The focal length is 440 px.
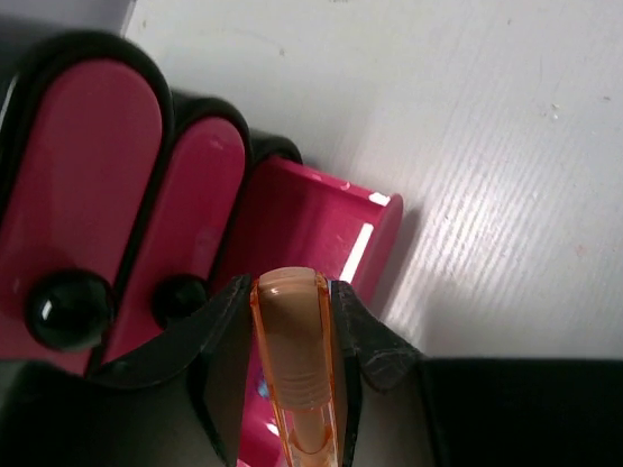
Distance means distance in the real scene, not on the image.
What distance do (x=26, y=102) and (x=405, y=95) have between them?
20.3 cm

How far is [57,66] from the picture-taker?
0.462ft

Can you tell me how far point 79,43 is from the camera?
14.5 centimetres

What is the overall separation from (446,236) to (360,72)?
0.395 ft

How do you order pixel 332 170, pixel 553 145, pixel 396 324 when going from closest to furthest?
pixel 553 145 < pixel 396 324 < pixel 332 170

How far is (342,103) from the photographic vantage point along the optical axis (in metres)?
0.29

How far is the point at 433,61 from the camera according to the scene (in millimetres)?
264

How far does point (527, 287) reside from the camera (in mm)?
226

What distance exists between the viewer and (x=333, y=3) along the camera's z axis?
302mm

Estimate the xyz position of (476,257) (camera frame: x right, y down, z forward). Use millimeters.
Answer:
(90, 13, 240)

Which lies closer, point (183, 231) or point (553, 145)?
point (183, 231)

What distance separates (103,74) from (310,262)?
158 mm

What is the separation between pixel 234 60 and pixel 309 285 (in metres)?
0.26

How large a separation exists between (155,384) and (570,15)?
0.27 meters

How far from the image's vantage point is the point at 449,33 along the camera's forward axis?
26.2 cm

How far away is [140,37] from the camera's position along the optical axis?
392 mm

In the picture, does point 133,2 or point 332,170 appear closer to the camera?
point 332,170

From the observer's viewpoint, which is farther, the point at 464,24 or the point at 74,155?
the point at 464,24

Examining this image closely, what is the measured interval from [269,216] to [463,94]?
5.29 inches

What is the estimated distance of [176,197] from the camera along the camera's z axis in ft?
0.65

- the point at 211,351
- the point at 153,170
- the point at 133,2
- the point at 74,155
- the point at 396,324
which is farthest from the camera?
the point at 133,2

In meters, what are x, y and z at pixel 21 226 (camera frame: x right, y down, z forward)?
(-0.096, -0.002, 0.144)

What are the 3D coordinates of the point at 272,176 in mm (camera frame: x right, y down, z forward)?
(-23, -33, 260)
